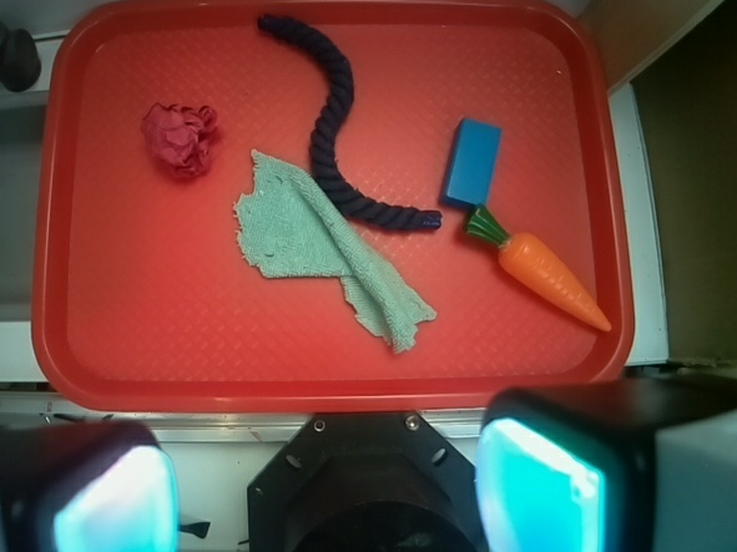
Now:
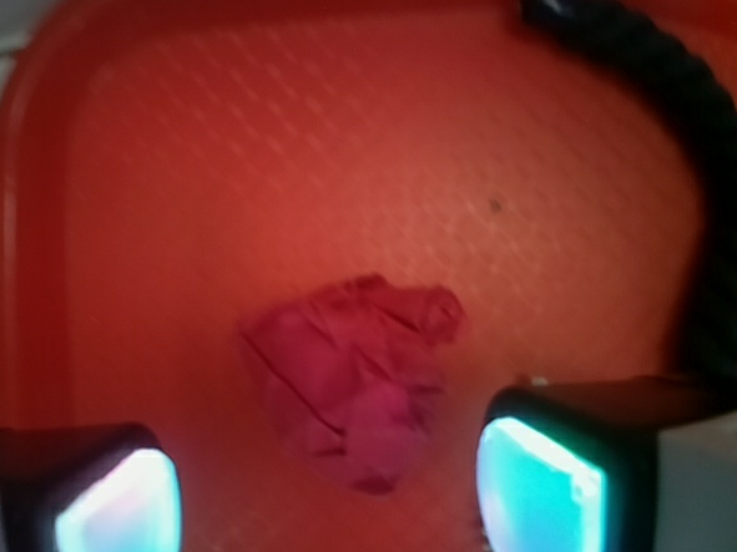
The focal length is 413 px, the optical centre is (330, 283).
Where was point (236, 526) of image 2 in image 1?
[139, 210]
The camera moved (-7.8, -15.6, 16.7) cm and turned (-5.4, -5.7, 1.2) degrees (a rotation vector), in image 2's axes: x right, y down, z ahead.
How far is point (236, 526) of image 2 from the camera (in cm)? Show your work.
Same point in image 1: (139, 210)
Lens distortion: too large to triangulate
Depth by eye ≈ 12.9 cm
